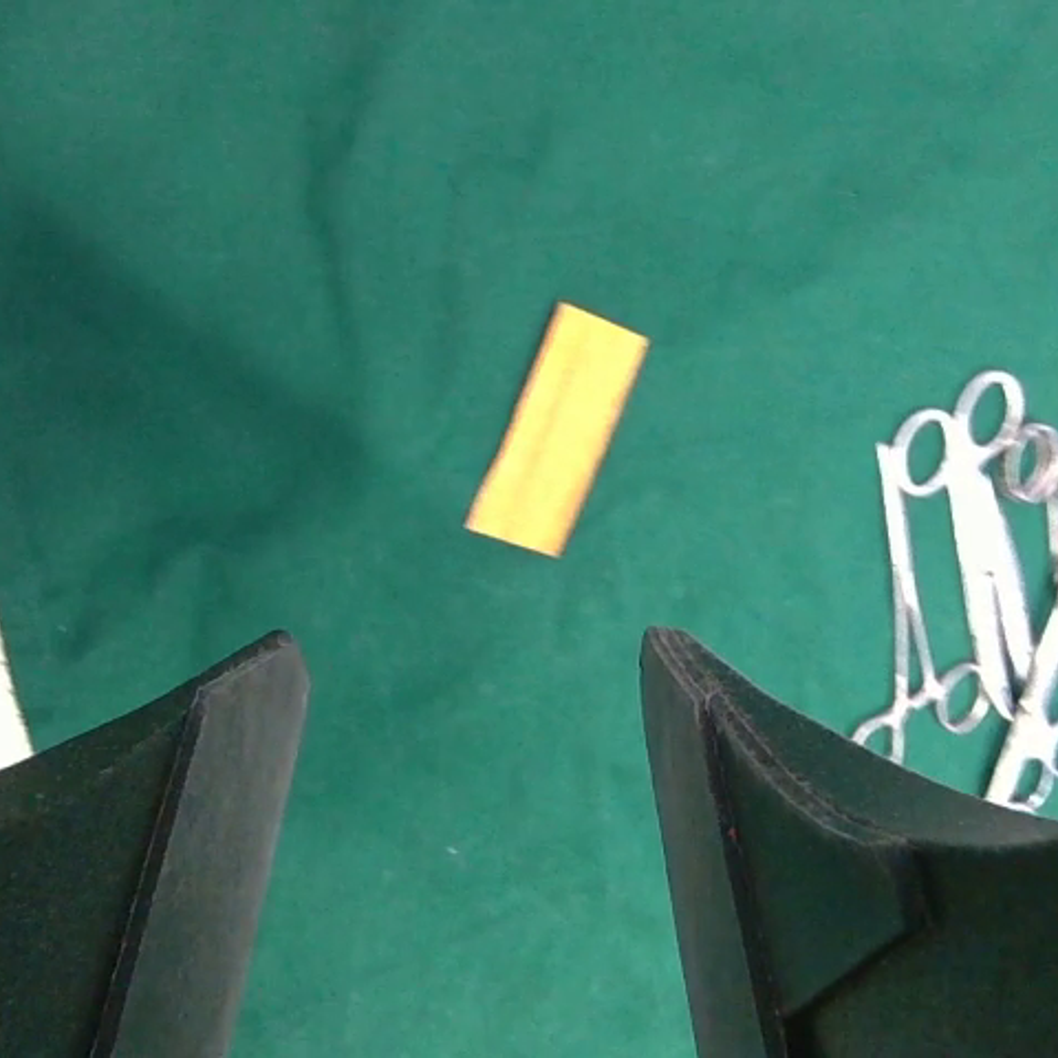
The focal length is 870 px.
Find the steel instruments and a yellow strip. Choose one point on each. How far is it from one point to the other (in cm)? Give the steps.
Steel instruments: pixel (1001, 585), depth ~ 30.5 cm
Yellow strip: pixel (560, 428), depth ~ 21.4 cm
Gap in the image plane ~ 16.8 cm
Depth gap = 30.5 - 21.4 = 9.1 cm
Straight-line distance = sqrt(gap in the image plane**2 + depth gap**2) = sqrt(16.8**2 + 9.1**2) = 19.1 cm
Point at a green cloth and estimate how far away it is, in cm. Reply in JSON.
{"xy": [241, 223], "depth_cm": 16.9}
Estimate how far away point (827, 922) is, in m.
0.063
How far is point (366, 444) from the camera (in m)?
0.194
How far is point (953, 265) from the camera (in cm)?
25.2
